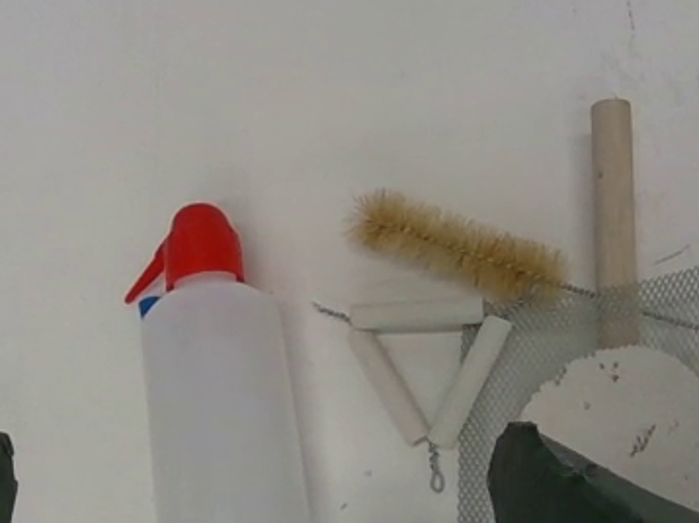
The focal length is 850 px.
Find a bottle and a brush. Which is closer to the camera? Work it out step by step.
Bottle: at (231, 494), depth ≈ 31.3 cm
Brush: at (405, 229), depth ≈ 35.1 cm
Compare the depths: 31.3 < 35.1
Closer: bottle
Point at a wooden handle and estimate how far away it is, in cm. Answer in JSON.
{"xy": [612, 112], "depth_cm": 31.4}
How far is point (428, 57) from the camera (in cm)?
38.5
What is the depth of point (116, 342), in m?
0.408
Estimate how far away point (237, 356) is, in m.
0.329
